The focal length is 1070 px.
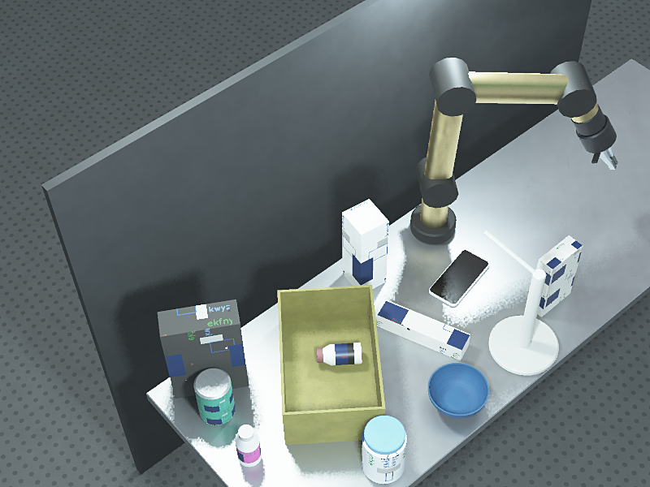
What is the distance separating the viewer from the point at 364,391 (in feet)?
7.340

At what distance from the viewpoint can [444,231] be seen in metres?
2.462

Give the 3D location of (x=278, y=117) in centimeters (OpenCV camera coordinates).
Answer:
(-9.9, -26.6, 226.6)

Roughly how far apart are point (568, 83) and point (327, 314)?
0.706 m

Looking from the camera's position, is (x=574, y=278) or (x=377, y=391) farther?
(x=574, y=278)

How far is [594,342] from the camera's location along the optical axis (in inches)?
119.24

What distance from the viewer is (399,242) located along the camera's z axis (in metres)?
2.490

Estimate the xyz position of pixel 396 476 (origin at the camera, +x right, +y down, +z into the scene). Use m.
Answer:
(0.139, 0.455, 2.094)

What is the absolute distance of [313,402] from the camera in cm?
222.3

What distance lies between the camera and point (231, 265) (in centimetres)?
248.9

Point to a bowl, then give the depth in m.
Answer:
[458,390], 2.234 m

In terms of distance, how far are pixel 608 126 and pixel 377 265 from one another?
58.2 centimetres

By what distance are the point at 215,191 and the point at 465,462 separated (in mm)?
1048

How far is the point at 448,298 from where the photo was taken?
237.7cm

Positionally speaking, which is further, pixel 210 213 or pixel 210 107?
pixel 210 213

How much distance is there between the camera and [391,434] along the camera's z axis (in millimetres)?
2028

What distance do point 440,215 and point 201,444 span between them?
745 mm
